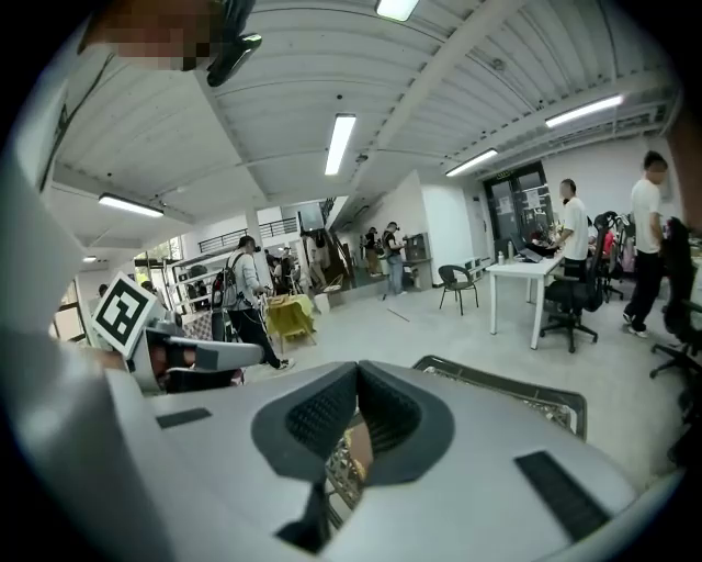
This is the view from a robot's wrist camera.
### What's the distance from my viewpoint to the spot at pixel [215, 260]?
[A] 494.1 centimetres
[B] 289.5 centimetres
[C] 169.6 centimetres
B

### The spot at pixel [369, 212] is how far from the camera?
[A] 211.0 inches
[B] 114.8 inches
A

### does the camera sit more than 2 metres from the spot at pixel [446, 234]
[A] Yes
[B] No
A

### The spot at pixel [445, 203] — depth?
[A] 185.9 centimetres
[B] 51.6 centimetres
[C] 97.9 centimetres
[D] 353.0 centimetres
D

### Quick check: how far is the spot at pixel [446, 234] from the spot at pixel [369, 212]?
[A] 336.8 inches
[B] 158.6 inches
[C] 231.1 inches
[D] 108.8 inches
D

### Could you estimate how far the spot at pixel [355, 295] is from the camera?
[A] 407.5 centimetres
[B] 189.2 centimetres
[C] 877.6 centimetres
A

